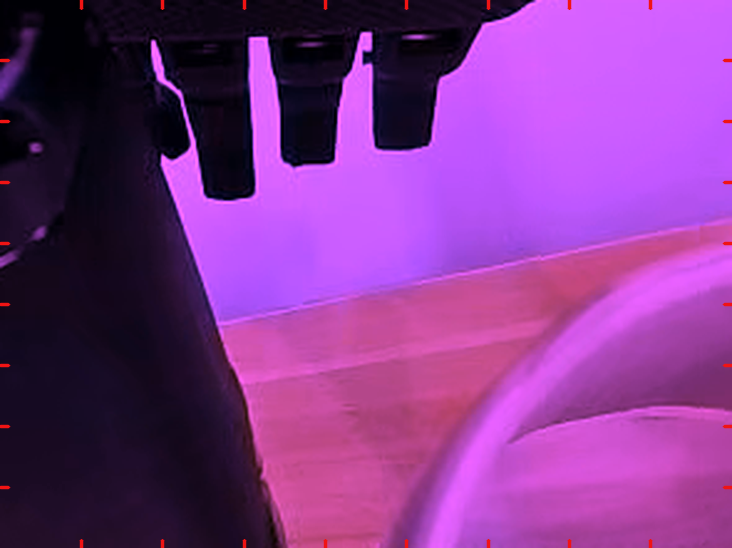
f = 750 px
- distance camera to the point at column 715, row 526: 7.5 inches
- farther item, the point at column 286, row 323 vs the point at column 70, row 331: the point at column 286, row 323
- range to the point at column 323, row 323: 8.8 inches
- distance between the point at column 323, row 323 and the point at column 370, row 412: 1.1 inches
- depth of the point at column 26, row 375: 2.2 inches
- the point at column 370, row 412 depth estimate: 8.5 inches
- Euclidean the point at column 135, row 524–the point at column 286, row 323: 6.3 inches
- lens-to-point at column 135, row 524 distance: 2.7 inches
